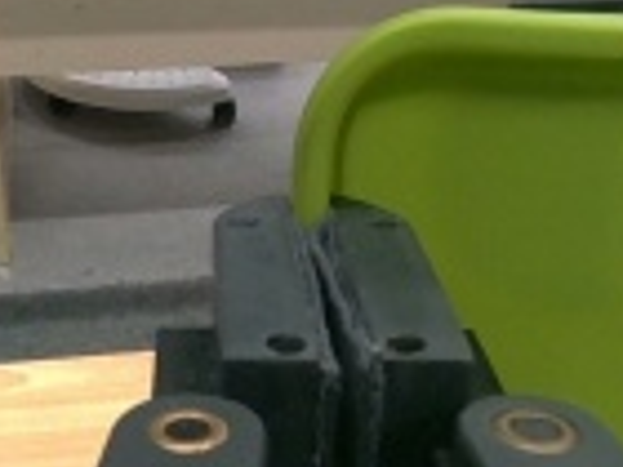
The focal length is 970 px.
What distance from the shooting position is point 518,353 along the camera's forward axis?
0.145 metres

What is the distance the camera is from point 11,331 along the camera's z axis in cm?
136.7

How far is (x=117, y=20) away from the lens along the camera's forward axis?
52.42 inches

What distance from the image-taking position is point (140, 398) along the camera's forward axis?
0.420 metres

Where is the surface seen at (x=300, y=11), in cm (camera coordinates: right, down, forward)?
(-2.0, -32.2, 139.9)

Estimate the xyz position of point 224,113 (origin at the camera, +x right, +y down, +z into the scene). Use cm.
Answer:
(-18.0, -24.3, 194.1)

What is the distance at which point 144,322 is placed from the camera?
1.406 metres

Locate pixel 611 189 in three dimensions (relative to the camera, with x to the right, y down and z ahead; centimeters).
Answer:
(4.0, -0.6, 13.6)

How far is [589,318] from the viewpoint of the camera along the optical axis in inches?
5.68

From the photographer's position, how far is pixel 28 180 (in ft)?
5.592

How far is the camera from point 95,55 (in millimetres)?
1354

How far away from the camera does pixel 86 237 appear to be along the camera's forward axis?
1.568m
